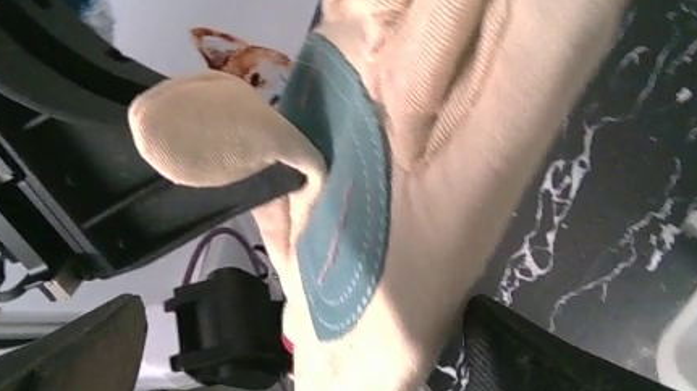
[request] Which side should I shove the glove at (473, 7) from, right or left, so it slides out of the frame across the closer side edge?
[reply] left
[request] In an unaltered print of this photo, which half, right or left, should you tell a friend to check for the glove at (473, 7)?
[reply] right
